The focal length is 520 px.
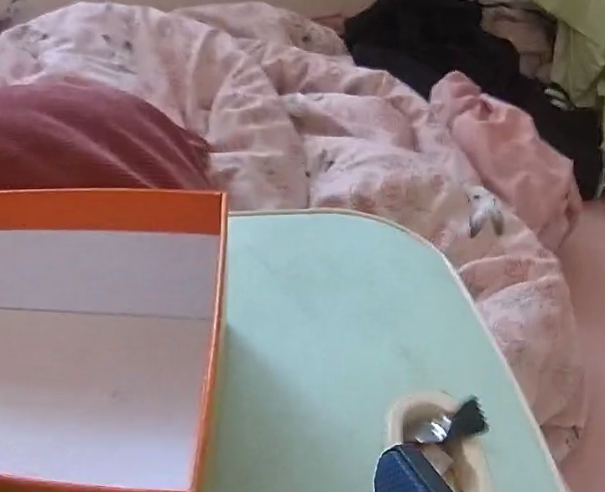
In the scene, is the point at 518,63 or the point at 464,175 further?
the point at 518,63

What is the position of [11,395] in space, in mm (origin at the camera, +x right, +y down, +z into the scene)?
(-118, 61, 183)

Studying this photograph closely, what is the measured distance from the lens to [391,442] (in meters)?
0.193

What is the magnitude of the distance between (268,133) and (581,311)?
1.433 ft

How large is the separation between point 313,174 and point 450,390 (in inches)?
14.00

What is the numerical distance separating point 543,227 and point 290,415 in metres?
0.485

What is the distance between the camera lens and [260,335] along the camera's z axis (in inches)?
9.16

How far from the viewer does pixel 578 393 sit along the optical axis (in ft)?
1.409

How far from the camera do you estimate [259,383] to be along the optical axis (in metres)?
0.211

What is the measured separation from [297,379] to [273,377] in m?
0.010

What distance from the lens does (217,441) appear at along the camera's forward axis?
0.607ft

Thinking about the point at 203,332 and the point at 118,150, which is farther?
the point at 118,150

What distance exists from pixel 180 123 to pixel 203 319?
417mm

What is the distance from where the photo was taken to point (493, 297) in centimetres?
41.9

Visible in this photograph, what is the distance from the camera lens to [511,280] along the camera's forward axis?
1.428ft

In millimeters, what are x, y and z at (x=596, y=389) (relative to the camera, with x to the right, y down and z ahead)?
(330, 138, 485)

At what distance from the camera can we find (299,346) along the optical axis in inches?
9.08

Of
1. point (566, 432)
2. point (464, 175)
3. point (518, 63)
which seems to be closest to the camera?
point (566, 432)

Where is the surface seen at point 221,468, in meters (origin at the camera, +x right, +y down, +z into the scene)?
(-0.027, 0.081, 0.176)

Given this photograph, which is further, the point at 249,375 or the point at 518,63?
the point at 518,63

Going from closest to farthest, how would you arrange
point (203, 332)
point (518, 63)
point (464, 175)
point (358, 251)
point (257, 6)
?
point (203, 332) → point (358, 251) → point (464, 175) → point (257, 6) → point (518, 63)

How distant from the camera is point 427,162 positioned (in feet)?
1.658

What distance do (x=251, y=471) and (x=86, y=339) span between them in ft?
0.312
